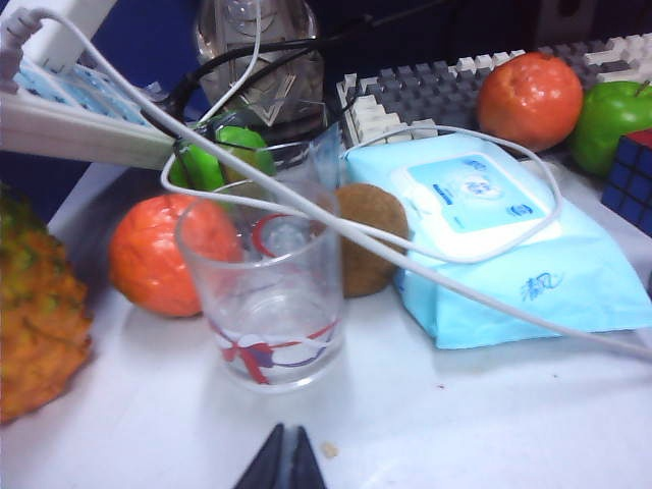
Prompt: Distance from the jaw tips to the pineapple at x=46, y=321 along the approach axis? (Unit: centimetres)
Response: 12 cm

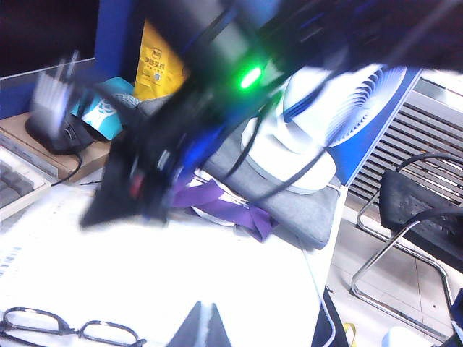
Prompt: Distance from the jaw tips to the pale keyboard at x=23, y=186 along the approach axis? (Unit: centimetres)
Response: 31 cm

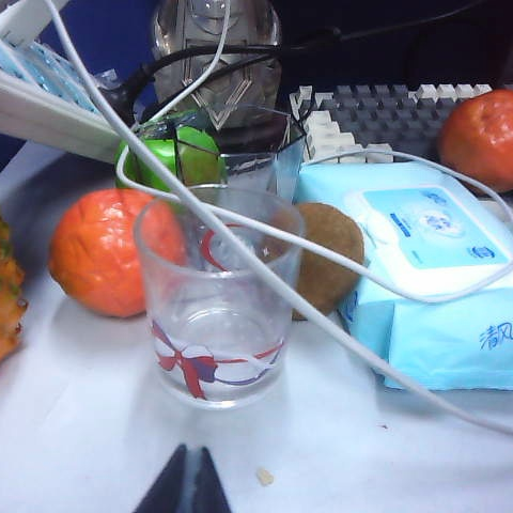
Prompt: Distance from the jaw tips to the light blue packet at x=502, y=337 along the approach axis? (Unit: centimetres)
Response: 13 cm

